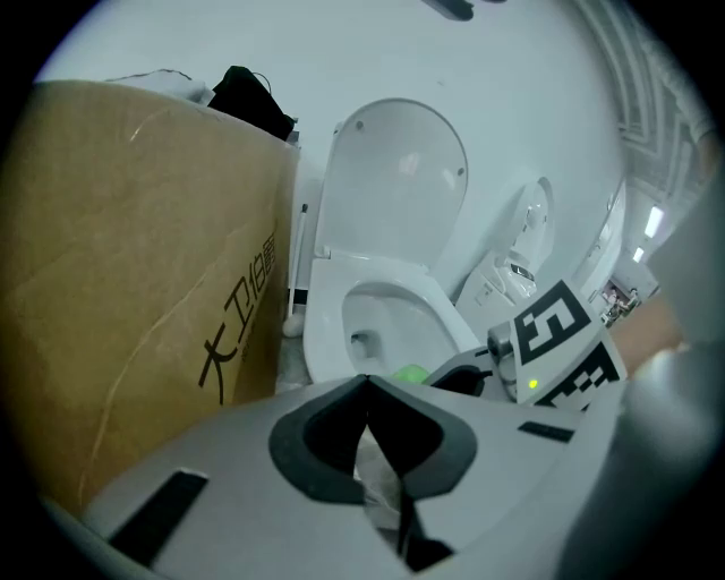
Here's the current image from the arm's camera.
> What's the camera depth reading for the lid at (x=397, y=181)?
13.8 inches
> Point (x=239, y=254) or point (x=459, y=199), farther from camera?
Point (x=459, y=199)
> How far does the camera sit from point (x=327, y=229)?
15.2 inches
